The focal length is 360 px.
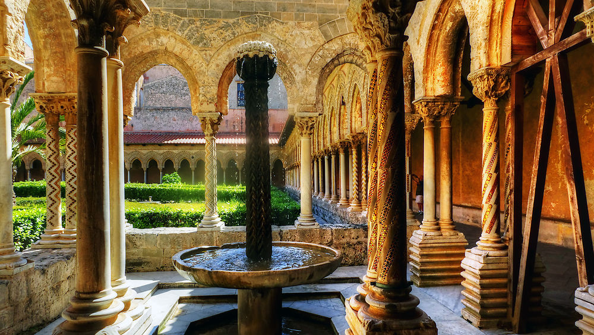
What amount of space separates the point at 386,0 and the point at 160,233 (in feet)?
16.8

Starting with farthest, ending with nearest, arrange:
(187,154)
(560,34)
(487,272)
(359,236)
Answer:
(187,154)
(359,236)
(487,272)
(560,34)

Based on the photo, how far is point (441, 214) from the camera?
5523mm

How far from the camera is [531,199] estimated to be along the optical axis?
3.41m

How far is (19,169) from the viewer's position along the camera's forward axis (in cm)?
2630

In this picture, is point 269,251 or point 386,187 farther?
point 269,251

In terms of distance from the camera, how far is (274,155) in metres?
29.3

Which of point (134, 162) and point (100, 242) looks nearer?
point (100, 242)

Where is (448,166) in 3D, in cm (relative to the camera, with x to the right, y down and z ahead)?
(222, -2, 532)

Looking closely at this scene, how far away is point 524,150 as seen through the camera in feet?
26.0

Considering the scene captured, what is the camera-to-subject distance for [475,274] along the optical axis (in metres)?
3.87

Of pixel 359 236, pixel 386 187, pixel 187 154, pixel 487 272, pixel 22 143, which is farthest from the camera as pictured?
pixel 187 154

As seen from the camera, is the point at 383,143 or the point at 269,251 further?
the point at 269,251

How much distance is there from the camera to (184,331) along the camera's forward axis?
12.4 ft

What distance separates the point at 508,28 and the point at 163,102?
30872 millimetres

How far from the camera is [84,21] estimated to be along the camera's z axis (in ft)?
8.86

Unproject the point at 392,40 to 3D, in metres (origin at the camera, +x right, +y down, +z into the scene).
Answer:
(0.72, -0.95, 2.71)

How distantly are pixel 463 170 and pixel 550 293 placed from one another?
6.39m

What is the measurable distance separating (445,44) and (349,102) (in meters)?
5.62

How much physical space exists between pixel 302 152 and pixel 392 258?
186 inches

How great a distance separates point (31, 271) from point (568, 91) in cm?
537

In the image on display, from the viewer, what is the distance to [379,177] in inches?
107

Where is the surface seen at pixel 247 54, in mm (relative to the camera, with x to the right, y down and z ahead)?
(-475, -1082, 3463)
